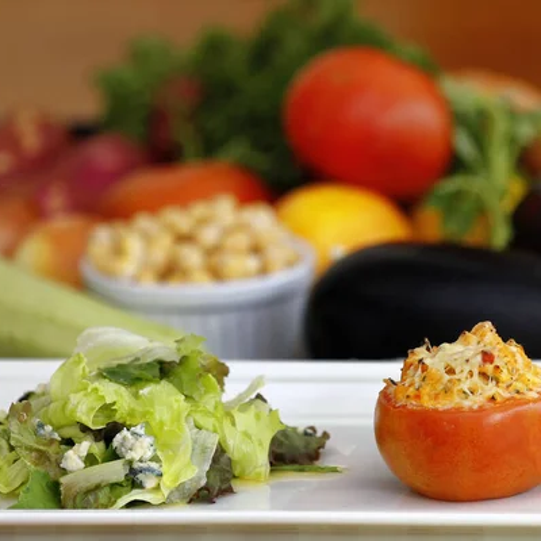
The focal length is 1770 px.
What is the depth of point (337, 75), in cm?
91.1
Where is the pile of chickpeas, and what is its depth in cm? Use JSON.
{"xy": [195, 244], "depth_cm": 81.0}
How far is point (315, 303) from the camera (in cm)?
80.8
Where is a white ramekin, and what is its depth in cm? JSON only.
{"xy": [225, 307], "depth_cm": 79.8}
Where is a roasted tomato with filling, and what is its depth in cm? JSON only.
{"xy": [475, 419], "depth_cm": 58.2}
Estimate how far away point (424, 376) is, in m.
0.594
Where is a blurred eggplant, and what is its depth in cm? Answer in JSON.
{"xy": [449, 300], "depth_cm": 78.8}
